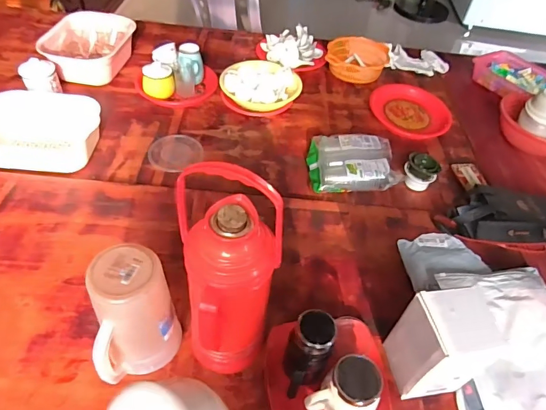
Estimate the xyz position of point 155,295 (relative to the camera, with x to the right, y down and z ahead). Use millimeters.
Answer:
(-174, 134, 612)

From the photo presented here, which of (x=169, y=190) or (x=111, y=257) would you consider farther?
(x=169, y=190)

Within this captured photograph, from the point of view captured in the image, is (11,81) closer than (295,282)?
No

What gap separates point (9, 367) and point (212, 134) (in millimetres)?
742

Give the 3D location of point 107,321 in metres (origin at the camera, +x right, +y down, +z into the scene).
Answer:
(-0.244, 0.171, 0.606)

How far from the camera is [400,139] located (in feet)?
4.172

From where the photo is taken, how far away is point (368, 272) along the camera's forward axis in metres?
0.901

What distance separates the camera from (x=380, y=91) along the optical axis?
134.9 centimetres

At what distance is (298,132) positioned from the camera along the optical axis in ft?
4.126

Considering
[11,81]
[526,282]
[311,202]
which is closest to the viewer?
[526,282]

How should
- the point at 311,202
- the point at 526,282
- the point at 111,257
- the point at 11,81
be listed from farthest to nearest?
the point at 11,81 > the point at 311,202 > the point at 526,282 > the point at 111,257

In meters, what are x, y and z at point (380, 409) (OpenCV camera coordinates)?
(0.182, 0.344, 0.694)

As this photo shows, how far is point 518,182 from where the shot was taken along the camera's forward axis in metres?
1.225

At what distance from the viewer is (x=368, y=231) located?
0.976 m

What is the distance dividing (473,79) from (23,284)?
5.137 ft

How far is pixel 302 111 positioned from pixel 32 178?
78.5cm

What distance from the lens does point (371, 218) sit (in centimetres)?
100.8

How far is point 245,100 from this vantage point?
4.080ft

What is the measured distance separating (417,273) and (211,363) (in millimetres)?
475

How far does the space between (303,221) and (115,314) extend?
19.68 inches

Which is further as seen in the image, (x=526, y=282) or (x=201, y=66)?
(x=201, y=66)

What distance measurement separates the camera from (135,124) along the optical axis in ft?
3.966

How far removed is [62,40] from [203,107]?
1.699 feet
